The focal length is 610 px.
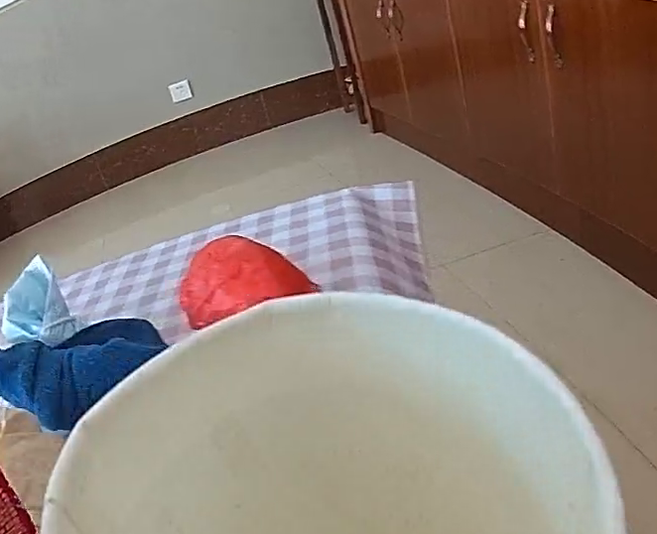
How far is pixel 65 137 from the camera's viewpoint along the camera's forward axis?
8.156 feet

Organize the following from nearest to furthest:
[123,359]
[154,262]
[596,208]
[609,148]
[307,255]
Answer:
[123,359] → [307,255] → [154,262] → [609,148] → [596,208]

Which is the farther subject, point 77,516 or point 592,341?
point 592,341

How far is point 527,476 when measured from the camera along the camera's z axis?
0.270 ft

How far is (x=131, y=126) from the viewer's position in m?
2.563

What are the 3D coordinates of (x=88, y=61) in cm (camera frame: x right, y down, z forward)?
(-100.3, -93.4, 238.5)

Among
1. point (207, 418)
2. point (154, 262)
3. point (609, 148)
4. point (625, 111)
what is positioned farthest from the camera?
point (609, 148)

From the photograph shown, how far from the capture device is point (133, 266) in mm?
511

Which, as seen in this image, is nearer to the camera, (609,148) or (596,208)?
(609,148)

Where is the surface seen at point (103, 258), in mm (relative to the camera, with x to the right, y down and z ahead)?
(-720, -53, 1886)

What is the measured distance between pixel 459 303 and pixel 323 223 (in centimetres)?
74.2

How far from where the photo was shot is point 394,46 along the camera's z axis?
1.813m

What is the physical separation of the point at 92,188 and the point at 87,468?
2741mm

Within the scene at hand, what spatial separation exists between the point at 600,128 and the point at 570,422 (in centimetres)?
110.3

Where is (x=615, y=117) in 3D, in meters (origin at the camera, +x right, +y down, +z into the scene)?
(0.494, -0.289, 0.977)

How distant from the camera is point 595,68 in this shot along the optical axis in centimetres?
98.0

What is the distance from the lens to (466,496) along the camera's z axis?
0.095m

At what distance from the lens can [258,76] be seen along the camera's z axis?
263.8 centimetres

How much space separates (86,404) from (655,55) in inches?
36.13

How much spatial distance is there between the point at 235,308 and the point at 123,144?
2.482m

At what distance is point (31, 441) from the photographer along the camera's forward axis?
272 millimetres

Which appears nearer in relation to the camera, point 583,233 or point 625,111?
point 625,111

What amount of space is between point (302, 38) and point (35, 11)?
3.807ft
